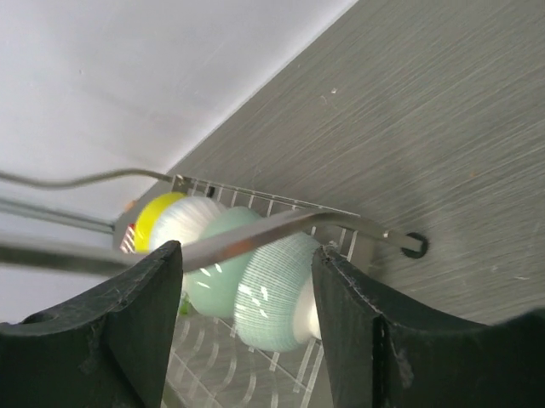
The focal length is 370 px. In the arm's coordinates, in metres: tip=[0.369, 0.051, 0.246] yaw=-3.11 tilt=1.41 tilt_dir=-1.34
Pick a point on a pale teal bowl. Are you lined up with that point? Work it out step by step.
Pale teal bowl: pixel (264, 329)
Spot straight below the gripper: (475, 312)
Offset right in the picture ≈ -0.124 m
Offset up in the picture ≈ -0.009 m
Picture right, in the arm's axes = (cos(yaw), sin(yaw)) = (cos(-3.11), sin(-3.11)) = (-1.000, -0.032)
Picture up, in the arm's axes = (-sin(yaw), cos(yaw)) = (0.032, -1.000)
Move = offset right * picture right + offset up * picture up = -0.124 * (-1.000, -0.032) + (-0.009) * (0.032, -1.000) = (0.124, 0.013) m
Target = tip + move = (0.369, 0.051) + (0.124, 0.013) = (0.493, 0.064) m
Distance to move = sqrt(0.124^2 + 0.013^2) = 0.125 m
Lined up (within 0.02 m)? 0.125 >= 0.02, so no
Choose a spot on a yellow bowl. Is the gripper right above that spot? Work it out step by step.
Yellow bowl: pixel (148, 216)
Spot straight below the gripper: (475, 312)
Offset right in the picture ≈ -0.290 m
Offset up in the picture ≈ 0.136 m
Picture right, in the arm's axes = (cos(yaw), sin(yaw)) = (cos(-3.11), sin(-3.11)) = (-1.000, -0.032)
Picture up, in the arm's axes = (-sin(yaw), cos(yaw)) = (0.032, -1.000)
Move = offset right * picture right + offset up * picture up = -0.290 * (-1.000, -0.032) + 0.136 * (0.032, -1.000) = (0.294, -0.127) m
Target = tip + move = (0.369, 0.051) + (0.294, -0.127) = (0.663, -0.076) m
Distance to move = sqrt(0.294^2 + (-0.127)^2) = 0.320 m
Lined up (within 0.02 m)? 0.320 >= 0.02, so no
